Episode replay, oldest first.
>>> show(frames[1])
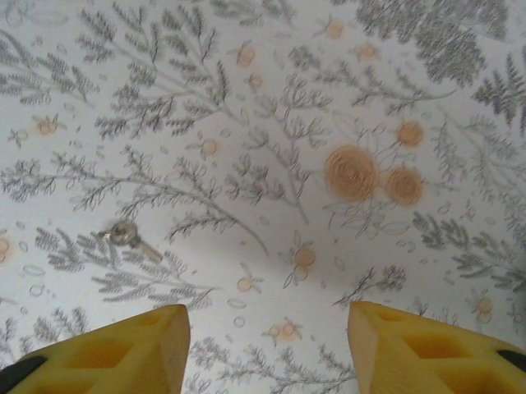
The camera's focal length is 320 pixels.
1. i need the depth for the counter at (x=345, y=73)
0.228m
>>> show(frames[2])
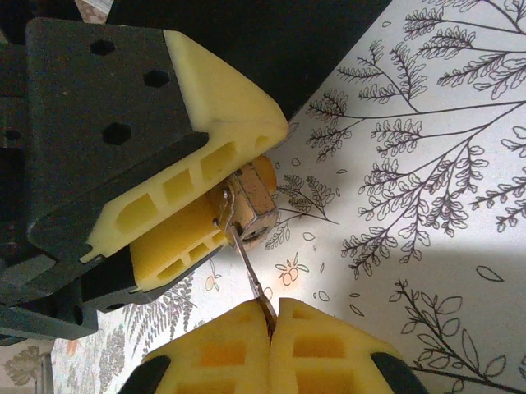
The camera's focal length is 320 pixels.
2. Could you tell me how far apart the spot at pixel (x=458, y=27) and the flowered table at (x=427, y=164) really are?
0.045m
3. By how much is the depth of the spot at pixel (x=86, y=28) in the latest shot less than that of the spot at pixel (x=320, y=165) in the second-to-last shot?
0.139m
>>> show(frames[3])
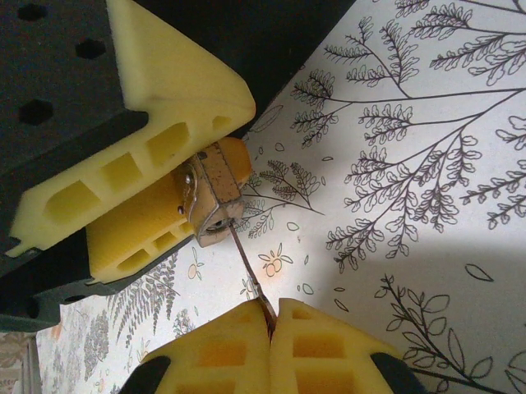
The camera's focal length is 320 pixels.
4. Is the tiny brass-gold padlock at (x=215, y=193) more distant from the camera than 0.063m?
yep
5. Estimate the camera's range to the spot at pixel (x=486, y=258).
0.068m
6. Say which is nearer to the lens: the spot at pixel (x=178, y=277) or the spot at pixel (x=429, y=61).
the spot at pixel (x=429, y=61)
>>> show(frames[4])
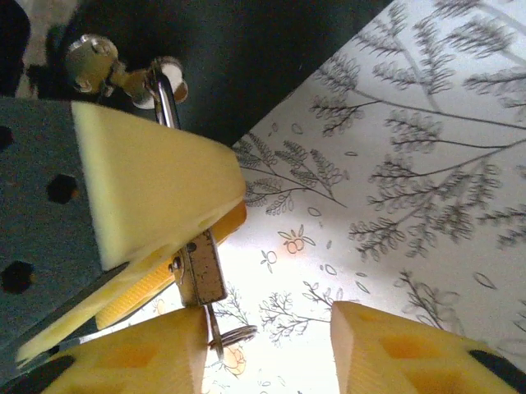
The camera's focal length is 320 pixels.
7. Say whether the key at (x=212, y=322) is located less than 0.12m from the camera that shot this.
yep
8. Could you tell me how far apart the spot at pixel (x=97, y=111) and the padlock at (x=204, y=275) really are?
0.045m
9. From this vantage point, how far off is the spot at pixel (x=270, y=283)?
0.145m
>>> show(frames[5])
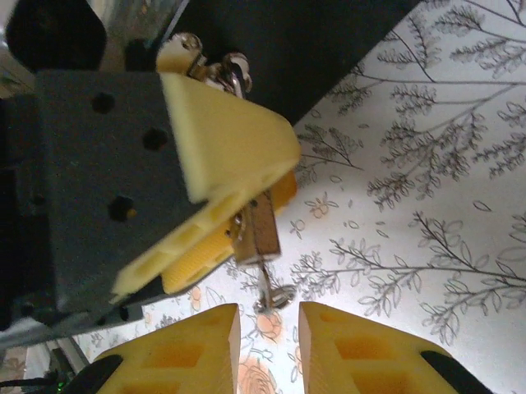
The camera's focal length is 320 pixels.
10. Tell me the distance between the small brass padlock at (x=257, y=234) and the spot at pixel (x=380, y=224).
0.068m
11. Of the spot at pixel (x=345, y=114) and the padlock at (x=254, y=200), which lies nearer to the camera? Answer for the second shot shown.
the padlock at (x=254, y=200)
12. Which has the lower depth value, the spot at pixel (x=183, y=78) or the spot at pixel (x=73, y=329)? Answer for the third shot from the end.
the spot at pixel (x=183, y=78)
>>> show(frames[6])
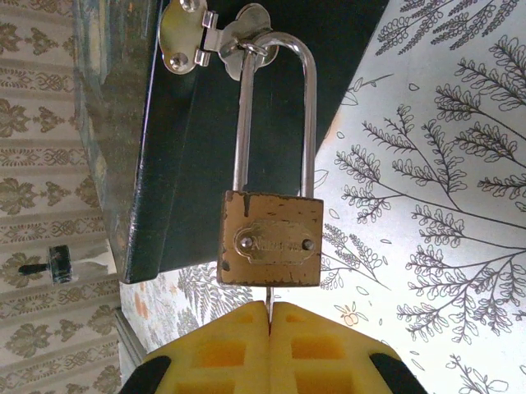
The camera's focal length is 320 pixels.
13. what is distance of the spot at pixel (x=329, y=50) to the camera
0.121m
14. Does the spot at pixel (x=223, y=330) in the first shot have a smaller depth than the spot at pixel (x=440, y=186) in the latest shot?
nope
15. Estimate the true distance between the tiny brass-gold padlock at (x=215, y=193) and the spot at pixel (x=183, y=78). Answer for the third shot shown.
0.028m
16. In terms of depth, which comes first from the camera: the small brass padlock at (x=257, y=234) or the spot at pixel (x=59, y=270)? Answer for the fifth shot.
the spot at pixel (x=59, y=270)
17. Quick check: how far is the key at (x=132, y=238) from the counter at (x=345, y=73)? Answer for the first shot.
0.181m
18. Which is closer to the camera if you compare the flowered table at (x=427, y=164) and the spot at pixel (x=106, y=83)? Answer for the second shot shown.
the spot at pixel (x=106, y=83)
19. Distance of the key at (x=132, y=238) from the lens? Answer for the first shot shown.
0.191m
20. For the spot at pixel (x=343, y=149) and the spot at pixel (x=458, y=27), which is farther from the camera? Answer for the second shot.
the spot at pixel (x=343, y=149)
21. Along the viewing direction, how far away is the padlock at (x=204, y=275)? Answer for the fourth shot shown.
0.082m
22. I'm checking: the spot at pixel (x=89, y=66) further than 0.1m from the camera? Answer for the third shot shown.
nope
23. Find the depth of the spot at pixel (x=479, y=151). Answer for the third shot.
0.075m
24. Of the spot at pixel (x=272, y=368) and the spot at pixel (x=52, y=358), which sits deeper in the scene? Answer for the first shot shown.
the spot at pixel (x=272, y=368)
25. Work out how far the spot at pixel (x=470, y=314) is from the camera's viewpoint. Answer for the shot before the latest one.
0.110m
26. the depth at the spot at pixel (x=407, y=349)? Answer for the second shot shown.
0.081m
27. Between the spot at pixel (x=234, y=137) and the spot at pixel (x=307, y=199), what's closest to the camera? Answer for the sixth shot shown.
the spot at pixel (x=307, y=199)
